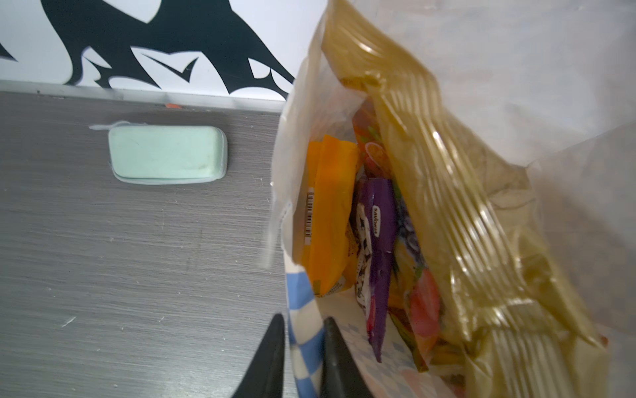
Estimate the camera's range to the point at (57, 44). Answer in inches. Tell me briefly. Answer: 12.7 inches.
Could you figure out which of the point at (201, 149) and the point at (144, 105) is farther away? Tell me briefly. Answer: The point at (144, 105) is more distant.
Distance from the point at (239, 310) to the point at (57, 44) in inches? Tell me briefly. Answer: Looks like 17.6 inches.
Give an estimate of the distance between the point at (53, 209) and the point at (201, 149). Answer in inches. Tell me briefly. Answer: Estimated: 10.7 inches.
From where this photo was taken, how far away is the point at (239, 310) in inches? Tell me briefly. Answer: Roughly 12.8 inches.
